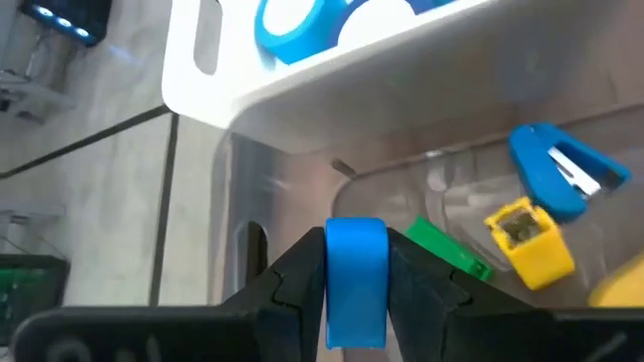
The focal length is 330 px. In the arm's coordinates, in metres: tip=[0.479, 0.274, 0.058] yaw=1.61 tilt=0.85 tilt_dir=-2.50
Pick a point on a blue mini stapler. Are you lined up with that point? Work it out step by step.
Blue mini stapler: at (567, 171)
Spot straight below the gripper: (354, 240)
Offset right in the image ≈ 0.066 m
Offset up in the image ≈ 0.028 m
Image right, in the arm's axes = (cos(yaw), sin(yaw)) = (cos(1.61), sin(1.61)) = (-0.039, 0.999)
Image up, in the arm's axes = (-sin(yaw), cos(yaw)) = (-0.999, -0.039)
Move = offset right * image right + offset up * image up = 0.066 * (-0.039, 0.999) + 0.028 * (-0.999, -0.039) = (-0.031, 0.065) m
New position = tip + move = (0.479, 0.274) + (-0.031, 0.065) = (0.448, 0.339) m
Distance to move = sqrt((-0.031)^2 + 0.065^2) = 0.072 m
Lined up (within 0.02 m)? 0.072 >= 0.02, so no
